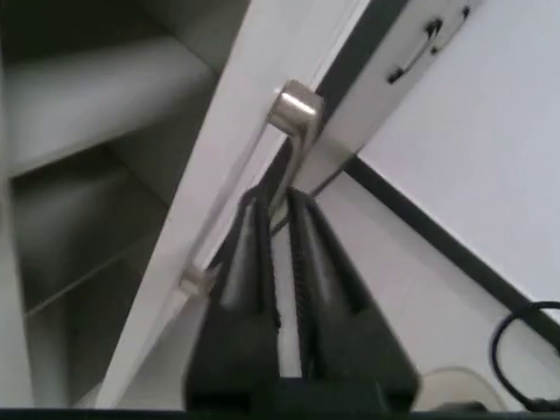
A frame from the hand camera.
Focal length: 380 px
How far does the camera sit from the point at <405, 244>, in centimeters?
114.1 centimeters
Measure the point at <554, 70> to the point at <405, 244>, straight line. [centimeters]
53.6 centimeters
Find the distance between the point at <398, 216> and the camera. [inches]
47.8 inches
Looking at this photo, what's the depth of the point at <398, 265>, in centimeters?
111.0 centimeters
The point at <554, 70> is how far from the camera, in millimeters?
899 millimeters
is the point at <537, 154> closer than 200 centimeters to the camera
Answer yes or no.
yes
